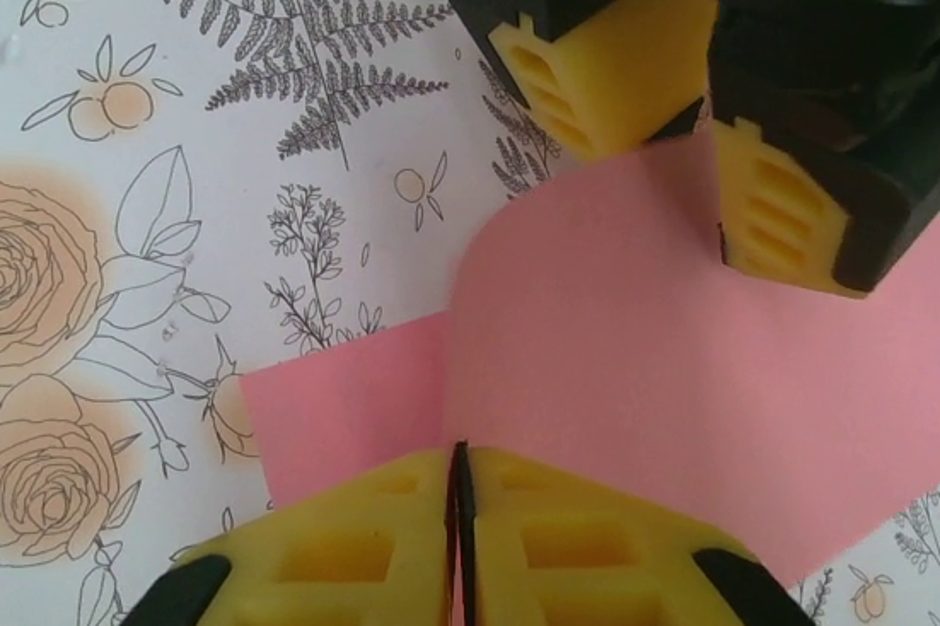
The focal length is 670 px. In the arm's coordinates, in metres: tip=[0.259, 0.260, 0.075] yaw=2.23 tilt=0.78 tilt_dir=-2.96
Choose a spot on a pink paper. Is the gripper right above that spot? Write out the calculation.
Pink paper: at (335, 413)
Where the gripper would land: (342, 446)
Gap right in the picture ≈ -0.002 m
Gap up in the picture ≈ 0.007 m
Picture right, in the arm's axes = (cos(yaw), sin(yaw)) = (cos(2.23), sin(2.23)) = (-0.612, 0.790)
Picture up, in the arm's axes = (-sin(yaw), cos(yaw)) = (-0.790, -0.612)
Move = gap right · picture right + gap up · picture up = -0.002 · (-0.612, 0.790) + 0.007 · (-0.790, -0.612) = (-0.004, -0.006) m
New position = tip + move = (0.259, 0.260) + (-0.004, -0.006) = (0.255, 0.254) m
Length of the move = √((-0.004)² + (-0.006)²) = 0.007 m
Lined up (within 0.02 m)? 0.007 < 0.02, so yes
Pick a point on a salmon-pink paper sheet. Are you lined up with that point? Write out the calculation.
Salmon-pink paper sheet: at (615, 357)
Where the gripper would land: (342, 446)
Gap right in the picture ≈ 0.048 m
Gap up in the picture ≈ 0.017 m
Picture right, in the arm's axes = (cos(yaw), sin(yaw)) = (cos(2.23), sin(2.23)) = (-0.612, 0.790)
Picture up, in the arm's axes = (-sin(yaw), cos(yaw)) = (-0.790, -0.612)
Move = gap right · picture right + gap up · picture up = 0.048 · (-0.612, 0.790) + 0.017 · (-0.790, -0.612) = (-0.043, 0.028) m
New position = tip + move = (0.259, 0.260) + (-0.043, 0.028) = (0.216, 0.288) m
Length of the move = √((-0.043)² + 0.028²) = 0.051 m
Lined up (within 0.02 m)? 0.051 ≥ 0.02, so no
